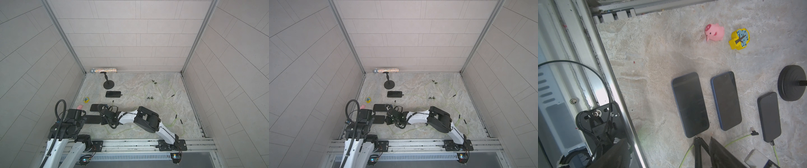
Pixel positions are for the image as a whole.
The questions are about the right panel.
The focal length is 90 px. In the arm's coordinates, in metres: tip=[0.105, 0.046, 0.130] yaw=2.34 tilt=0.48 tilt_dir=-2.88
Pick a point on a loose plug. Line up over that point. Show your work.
Loose plug: pixel (754, 133)
Going straight down, the gripper lands at: (655, 108)
Error right in the picture ≈ 0.287 m
Error up in the picture ≈ -0.082 m
Picture right, in the arm's axes = (cos(yaw), sin(yaw)) = (cos(2.34), sin(2.34)) = (-0.696, 0.718)
Picture up, in the arm's axes = (-sin(yaw), cos(yaw)) = (-0.718, -0.696)
Move = error right × picture right + error up × picture up = 0.287 × (-0.696, 0.718) + (-0.082) × (-0.718, -0.696) = (-0.141, 0.263) m
Target = tip + move = (0.105, 0.046) + (-0.141, 0.263) = (-0.036, 0.309) m
Length of the move = √((-0.141)² + 0.263²) = 0.298 m
Lined up before the move (within 0.02 m)? 0.298 ≥ 0.02, so no
